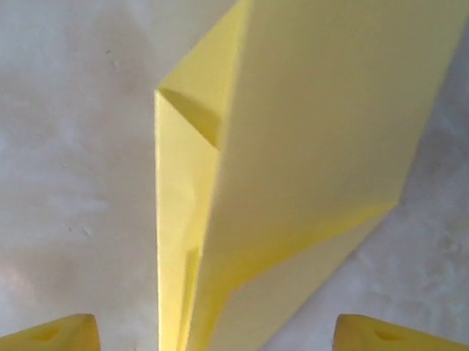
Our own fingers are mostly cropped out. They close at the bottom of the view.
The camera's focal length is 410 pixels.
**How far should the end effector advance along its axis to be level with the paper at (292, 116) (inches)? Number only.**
2.3

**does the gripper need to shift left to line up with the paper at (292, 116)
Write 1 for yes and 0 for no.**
0

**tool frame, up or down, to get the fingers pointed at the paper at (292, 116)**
up

